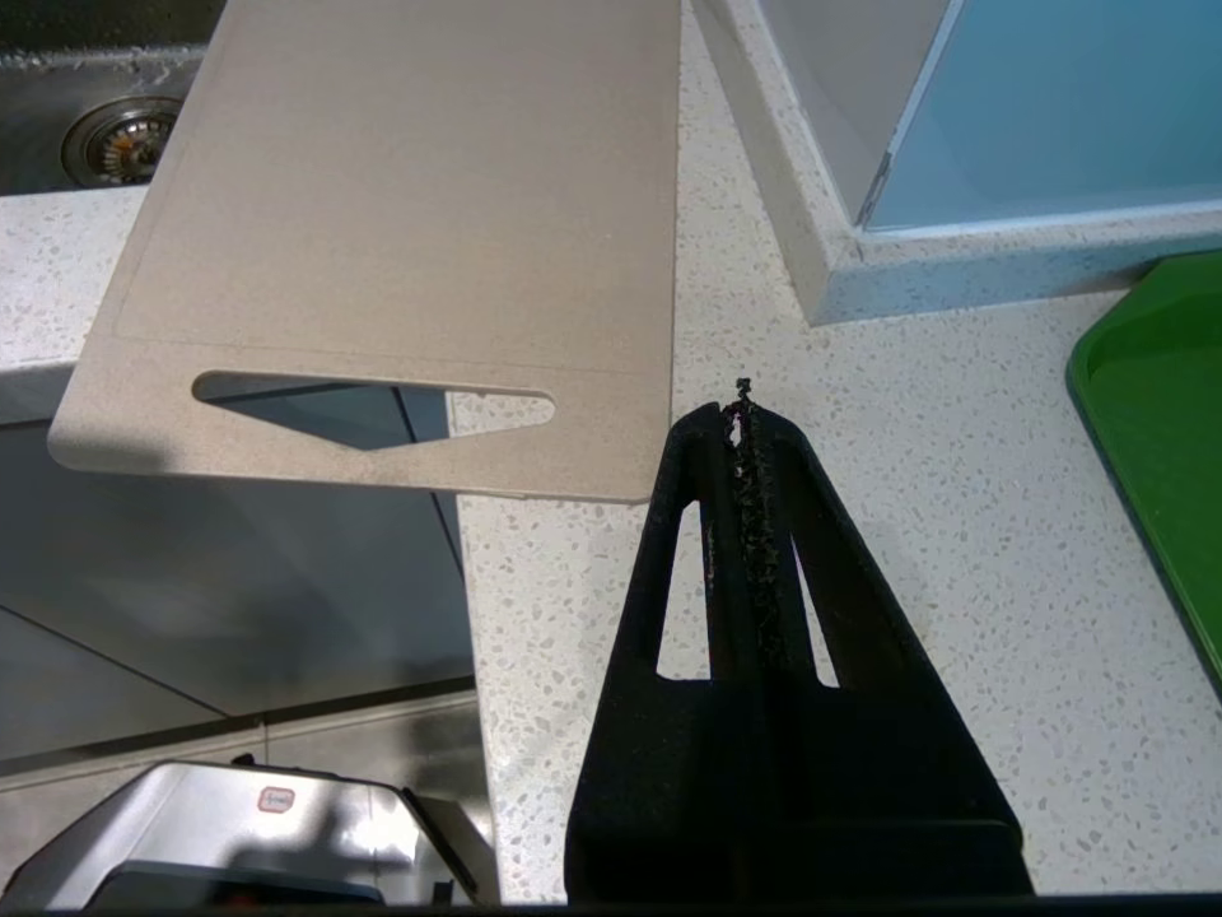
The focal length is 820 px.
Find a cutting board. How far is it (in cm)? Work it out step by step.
Pixel: (406, 224)
Endpoints: (137, 222), (672, 252)
Apparent size = sqrt((672 - 137)^2 + (252 - 222)^2) = 536 px
Real size: about 25.5 cm
Depth = focal length * real size / apparent size = 820 * 25.5 / 536 = 39.0 cm
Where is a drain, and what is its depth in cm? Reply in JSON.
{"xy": [119, 135], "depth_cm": 67.9}
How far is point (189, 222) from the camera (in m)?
0.39
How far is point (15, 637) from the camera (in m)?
0.62
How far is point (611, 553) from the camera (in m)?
0.34
